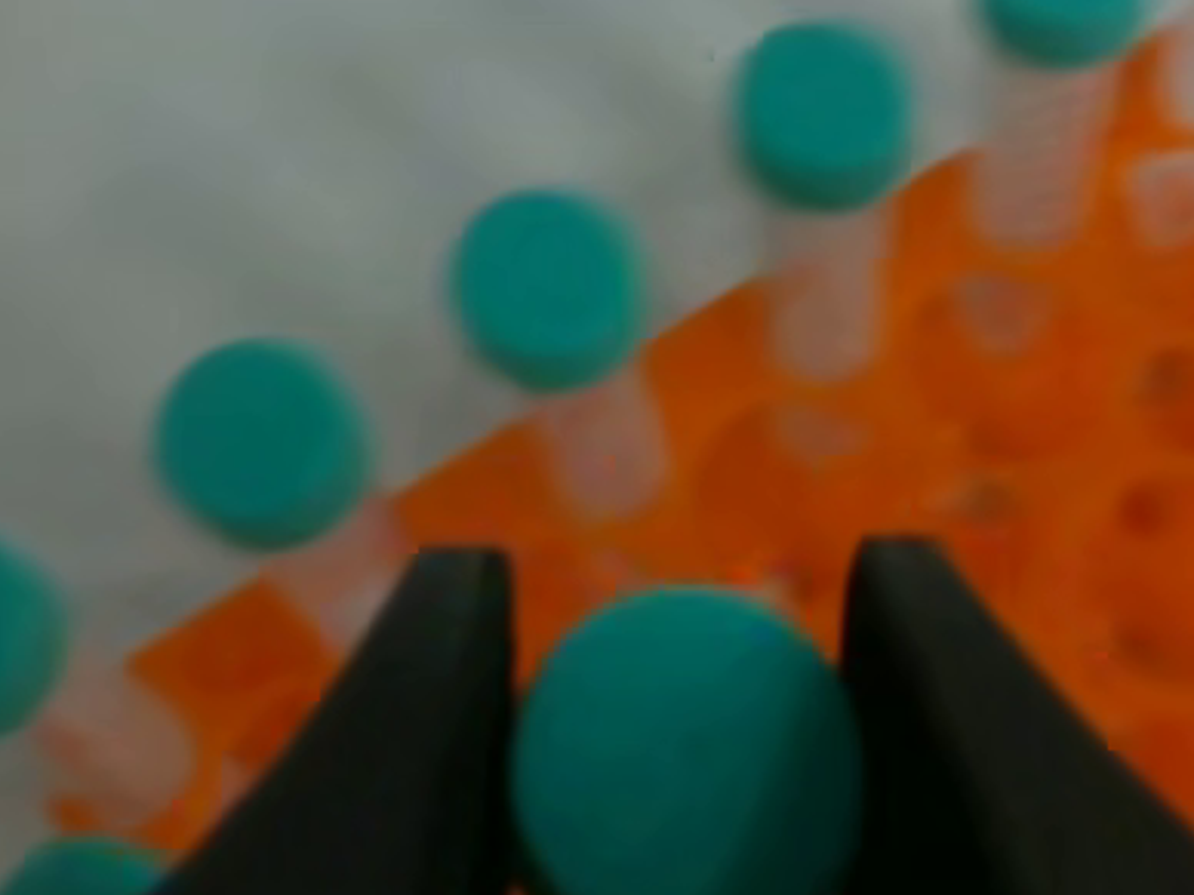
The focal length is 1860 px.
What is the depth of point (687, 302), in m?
0.337
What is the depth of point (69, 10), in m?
0.373
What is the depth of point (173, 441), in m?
0.194
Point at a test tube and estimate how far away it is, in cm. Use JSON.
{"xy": [263, 438], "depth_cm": 19.4}
